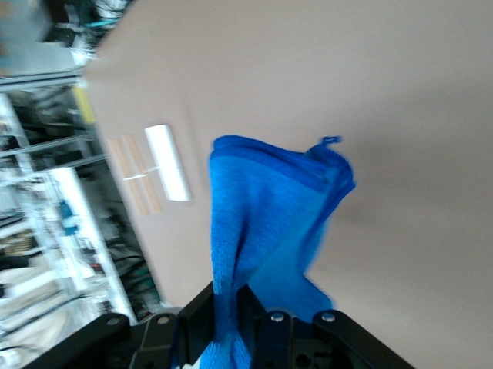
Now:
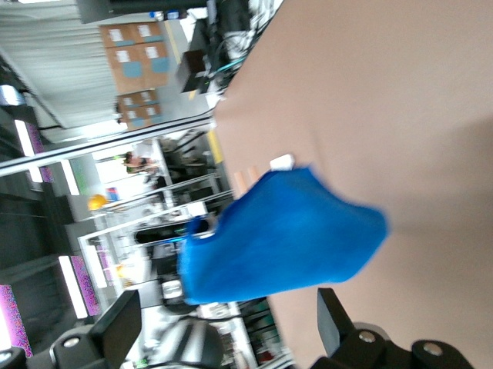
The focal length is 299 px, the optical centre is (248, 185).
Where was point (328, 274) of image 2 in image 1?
moved
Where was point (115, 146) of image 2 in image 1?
out of view
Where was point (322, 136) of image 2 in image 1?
[193, 111]
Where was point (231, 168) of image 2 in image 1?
[105, 134]
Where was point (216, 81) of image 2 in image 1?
[85, 37]
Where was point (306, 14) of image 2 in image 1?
out of view
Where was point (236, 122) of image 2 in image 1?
[110, 86]
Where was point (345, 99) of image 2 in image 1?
[212, 81]
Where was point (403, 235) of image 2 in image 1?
hidden
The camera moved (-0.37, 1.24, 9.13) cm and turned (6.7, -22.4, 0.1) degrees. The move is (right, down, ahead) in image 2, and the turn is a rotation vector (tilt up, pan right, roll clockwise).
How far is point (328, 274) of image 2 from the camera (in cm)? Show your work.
Same point in image 1: it moved, so can't triangulate
Depth by eye ≈ 25.2 cm
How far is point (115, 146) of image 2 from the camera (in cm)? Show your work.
Same point in image 1: out of view, so can't triangulate
Depth by eye ≈ 118.5 cm
